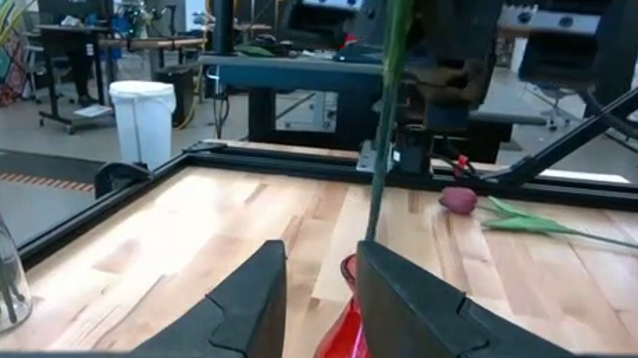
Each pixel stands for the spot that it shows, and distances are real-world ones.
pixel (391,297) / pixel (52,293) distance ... 39 cm
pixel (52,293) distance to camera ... 38 cm
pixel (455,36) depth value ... 25 cm
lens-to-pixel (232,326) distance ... 6 cm
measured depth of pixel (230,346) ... 6 cm
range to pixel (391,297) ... 8 cm
